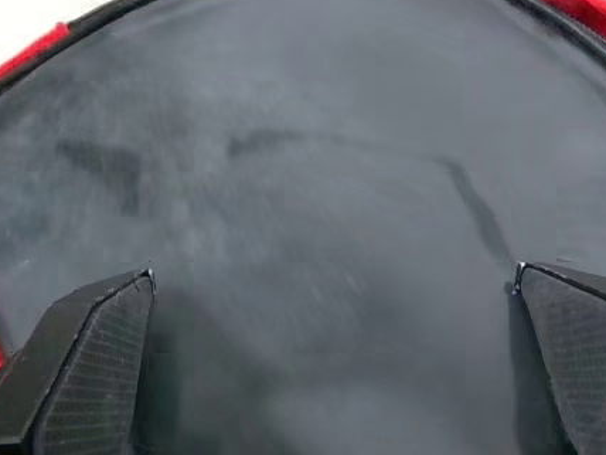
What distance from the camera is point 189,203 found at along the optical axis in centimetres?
11.8

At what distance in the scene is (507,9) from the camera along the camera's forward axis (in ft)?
0.497

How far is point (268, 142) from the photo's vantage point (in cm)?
12.7

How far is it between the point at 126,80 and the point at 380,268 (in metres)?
0.079

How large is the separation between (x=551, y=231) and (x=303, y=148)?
2.14 inches

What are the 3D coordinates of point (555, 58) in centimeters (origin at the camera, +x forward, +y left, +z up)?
(14.2, -6.3, 4.2)

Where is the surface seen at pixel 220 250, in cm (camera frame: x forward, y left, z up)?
(11.2, 1.7, -0.5)

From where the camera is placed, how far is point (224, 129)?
5.08 inches

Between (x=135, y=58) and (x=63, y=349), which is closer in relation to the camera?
(x=63, y=349)

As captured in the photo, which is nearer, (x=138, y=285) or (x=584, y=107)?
(x=138, y=285)

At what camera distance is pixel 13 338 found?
0.099 m

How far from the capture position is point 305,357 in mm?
100

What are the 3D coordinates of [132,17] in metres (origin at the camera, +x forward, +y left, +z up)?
(0.149, 0.046, 0.056)

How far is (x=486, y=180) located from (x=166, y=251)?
0.069 m

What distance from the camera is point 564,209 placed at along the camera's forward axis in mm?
117

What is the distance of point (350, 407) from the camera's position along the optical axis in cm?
9.5

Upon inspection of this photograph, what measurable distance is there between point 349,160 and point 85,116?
0.063 meters

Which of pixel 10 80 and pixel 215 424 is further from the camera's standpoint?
pixel 10 80

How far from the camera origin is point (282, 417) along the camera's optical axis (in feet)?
0.307

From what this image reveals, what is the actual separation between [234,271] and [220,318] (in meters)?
0.010
